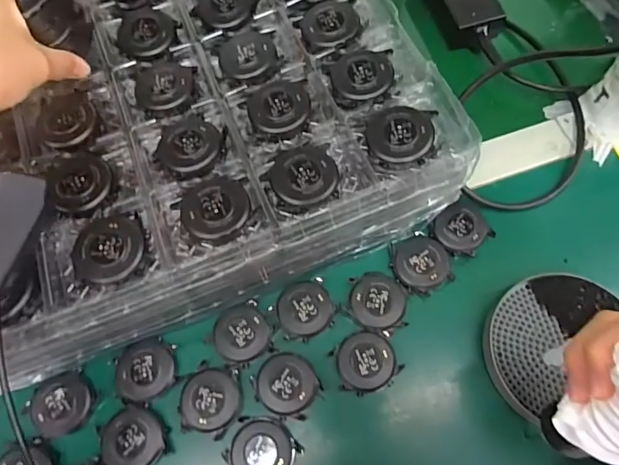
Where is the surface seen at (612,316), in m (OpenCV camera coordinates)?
(0.160, 0.045, 0.238)

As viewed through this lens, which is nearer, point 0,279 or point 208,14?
point 0,279

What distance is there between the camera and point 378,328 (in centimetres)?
35.1

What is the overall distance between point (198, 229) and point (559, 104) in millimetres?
365

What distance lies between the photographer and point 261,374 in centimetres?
34.0

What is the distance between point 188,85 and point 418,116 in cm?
17.1

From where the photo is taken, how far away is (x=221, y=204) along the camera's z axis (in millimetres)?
292

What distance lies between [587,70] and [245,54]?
348mm

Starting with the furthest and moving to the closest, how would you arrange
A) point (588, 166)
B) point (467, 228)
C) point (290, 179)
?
point (588, 166) → point (467, 228) → point (290, 179)

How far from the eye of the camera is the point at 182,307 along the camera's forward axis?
1.066ft

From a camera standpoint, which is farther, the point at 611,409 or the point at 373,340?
the point at 373,340

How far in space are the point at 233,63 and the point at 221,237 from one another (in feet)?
0.487

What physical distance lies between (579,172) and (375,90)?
0.790 feet

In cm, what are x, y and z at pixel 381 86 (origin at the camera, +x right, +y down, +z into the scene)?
(5.2, -10.5, 32.4)

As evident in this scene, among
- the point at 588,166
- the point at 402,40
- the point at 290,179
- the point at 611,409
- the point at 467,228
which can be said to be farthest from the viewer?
the point at 588,166

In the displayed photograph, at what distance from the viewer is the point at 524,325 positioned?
1.143 feet

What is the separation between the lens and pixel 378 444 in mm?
579

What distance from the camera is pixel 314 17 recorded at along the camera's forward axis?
350 mm

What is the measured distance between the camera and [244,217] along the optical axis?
29.0cm

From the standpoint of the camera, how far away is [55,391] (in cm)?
34.0

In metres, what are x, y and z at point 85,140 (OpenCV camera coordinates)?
(-0.160, -0.065, 0.321)

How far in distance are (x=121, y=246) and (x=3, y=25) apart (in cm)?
13.9

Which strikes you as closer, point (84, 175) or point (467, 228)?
point (84, 175)
